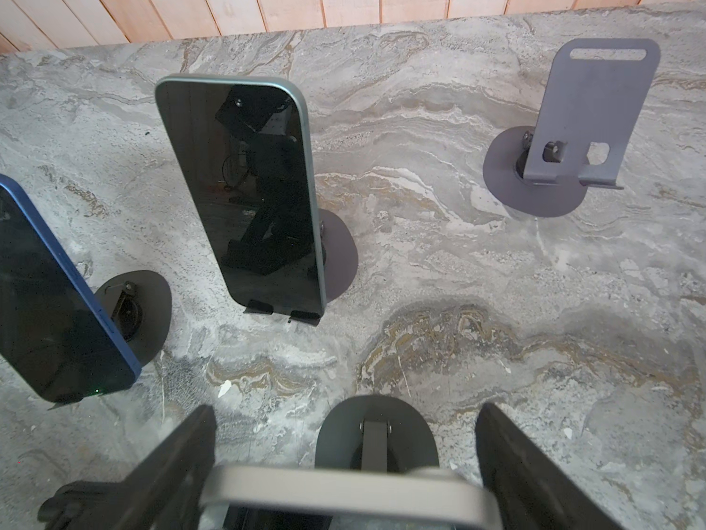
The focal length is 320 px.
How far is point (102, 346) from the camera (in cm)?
21.0
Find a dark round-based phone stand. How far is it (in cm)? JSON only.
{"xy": [373, 428], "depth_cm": 21.0}
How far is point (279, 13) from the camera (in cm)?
38.3
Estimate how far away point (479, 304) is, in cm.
24.1
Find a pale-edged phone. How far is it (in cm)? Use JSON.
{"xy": [345, 495], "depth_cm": 6.8}
